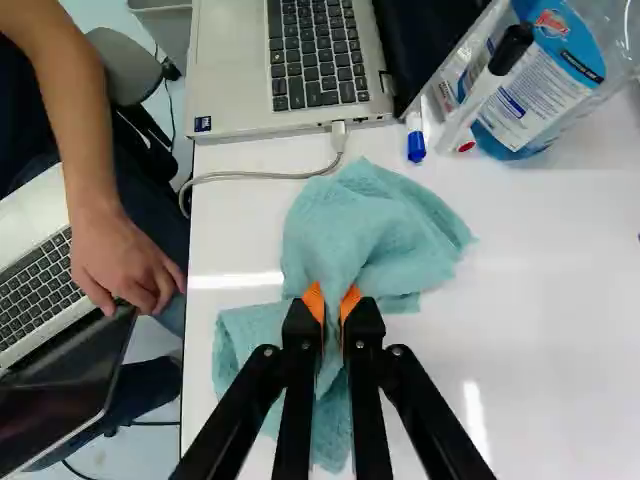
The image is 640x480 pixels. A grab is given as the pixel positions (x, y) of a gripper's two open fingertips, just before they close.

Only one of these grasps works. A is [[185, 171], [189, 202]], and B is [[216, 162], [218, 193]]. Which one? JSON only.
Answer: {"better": "B", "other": "slips"}

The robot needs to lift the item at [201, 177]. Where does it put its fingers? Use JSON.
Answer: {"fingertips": [[230, 160], [236, 191]]}

